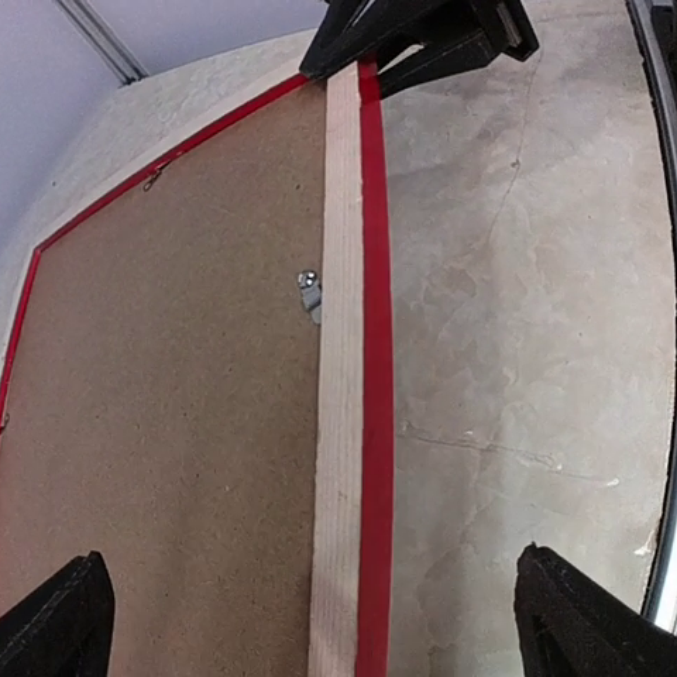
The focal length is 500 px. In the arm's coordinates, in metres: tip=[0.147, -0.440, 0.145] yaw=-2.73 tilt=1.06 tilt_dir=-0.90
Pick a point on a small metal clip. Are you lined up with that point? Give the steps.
Small metal clip: at (308, 281)
Going straight down, the gripper lands at: (363, 590)
Offset right in the picture: about -0.013 m
Offset up in the picture: about 0.104 m
Picture right, in the arm's axes = (cos(yaw), sin(yaw)) = (cos(-2.73), sin(-2.73)) = (-0.916, -0.400)
Picture up, in the arm's axes = (-sin(yaw), cos(yaw)) = (0.400, -0.916)
Move = offset right * picture right + offset up * picture up = -0.013 * (-0.916, -0.400) + 0.104 * (0.400, -0.916) = (0.054, -0.090) m
New position = tip + move = (0.147, -0.440) + (0.054, -0.090) = (0.201, -0.530) m
Length of the move = sqrt(0.054^2 + (-0.090)^2) = 0.105 m
Lined up (within 0.02 m)? 0.105 >= 0.02, so no
